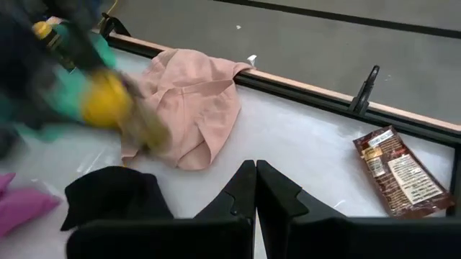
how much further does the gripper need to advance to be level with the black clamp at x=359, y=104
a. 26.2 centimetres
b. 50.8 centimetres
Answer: a
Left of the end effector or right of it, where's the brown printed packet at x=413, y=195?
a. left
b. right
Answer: b
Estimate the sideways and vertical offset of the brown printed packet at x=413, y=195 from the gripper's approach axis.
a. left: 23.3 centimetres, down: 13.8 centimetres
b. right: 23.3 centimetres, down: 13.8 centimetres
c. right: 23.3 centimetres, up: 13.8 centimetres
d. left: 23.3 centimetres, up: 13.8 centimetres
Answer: b
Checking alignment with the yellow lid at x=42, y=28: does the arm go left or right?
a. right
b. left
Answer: b
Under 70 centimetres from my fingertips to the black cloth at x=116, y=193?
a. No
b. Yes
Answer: b
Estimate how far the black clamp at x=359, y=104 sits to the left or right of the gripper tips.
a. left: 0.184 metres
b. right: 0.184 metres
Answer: b
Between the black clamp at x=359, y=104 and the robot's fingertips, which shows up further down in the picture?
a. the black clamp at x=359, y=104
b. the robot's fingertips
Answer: b
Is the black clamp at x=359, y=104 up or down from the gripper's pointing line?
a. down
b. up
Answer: a
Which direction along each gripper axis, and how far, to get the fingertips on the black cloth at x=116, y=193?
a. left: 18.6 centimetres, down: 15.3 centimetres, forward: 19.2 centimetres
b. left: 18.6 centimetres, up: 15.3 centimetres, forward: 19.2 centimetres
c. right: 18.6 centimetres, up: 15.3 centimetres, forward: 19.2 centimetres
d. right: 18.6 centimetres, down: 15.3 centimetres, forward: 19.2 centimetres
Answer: a
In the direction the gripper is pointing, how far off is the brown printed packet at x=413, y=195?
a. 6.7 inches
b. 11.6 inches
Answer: a
